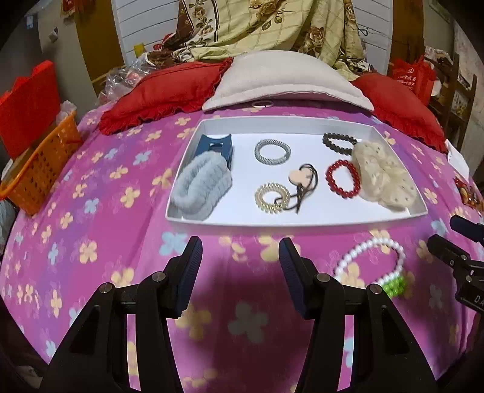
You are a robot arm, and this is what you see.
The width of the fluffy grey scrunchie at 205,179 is 7.8 centimetres.
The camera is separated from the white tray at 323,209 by 21.2 centimetres.
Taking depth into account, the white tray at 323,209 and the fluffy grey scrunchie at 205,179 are 14.4 centimetres apart.
